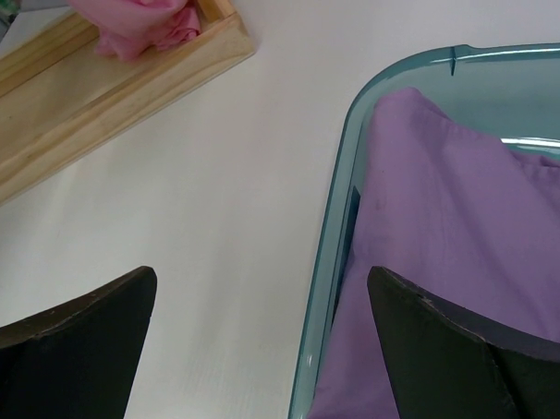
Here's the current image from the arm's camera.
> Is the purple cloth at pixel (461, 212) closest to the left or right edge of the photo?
right
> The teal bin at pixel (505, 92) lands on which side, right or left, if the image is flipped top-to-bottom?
right
